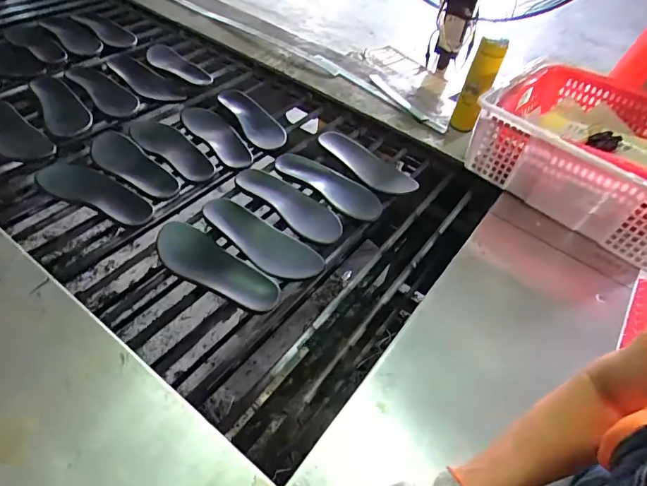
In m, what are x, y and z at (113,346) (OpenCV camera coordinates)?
(-0.297, 0.147, 0.595)

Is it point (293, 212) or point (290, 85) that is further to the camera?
point (290, 85)

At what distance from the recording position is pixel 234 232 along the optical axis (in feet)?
2.546

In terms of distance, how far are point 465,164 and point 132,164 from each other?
28.81 inches

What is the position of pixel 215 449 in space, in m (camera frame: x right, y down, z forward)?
(-0.138, 0.263, 0.535)

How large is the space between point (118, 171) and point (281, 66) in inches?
20.43

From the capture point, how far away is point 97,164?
873mm

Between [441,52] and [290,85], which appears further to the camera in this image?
[441,52]

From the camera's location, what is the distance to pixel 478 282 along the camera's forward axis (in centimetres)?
76.6

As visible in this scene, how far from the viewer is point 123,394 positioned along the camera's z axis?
1.840 ft

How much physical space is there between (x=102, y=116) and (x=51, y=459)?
78.9 cm

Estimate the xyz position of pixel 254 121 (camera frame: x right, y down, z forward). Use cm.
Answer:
(-16.8, -29.3, 101.6)

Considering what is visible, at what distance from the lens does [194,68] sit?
112.0cm

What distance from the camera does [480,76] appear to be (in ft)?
3.134

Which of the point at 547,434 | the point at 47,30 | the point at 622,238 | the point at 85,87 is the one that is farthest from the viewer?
the point at 47,30

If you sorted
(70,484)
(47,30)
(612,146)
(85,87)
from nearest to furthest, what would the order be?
(70,484) < (612,146) < (85,87) < (47,30)

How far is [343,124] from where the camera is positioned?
1078 mm

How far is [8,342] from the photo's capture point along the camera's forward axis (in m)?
0.594

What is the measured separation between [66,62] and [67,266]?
0.571m

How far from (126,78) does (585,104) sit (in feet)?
3.698

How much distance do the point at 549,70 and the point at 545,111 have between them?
10.3cm

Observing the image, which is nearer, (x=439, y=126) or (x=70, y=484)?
(x=70, y=484)

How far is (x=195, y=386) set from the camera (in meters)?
1.244
